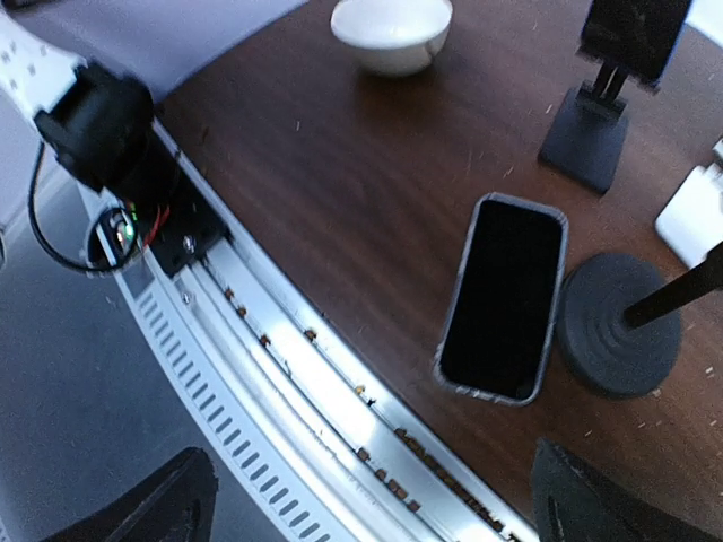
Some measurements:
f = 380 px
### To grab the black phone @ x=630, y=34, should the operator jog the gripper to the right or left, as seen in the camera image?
right

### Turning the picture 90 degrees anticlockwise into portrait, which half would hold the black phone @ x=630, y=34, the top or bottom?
top

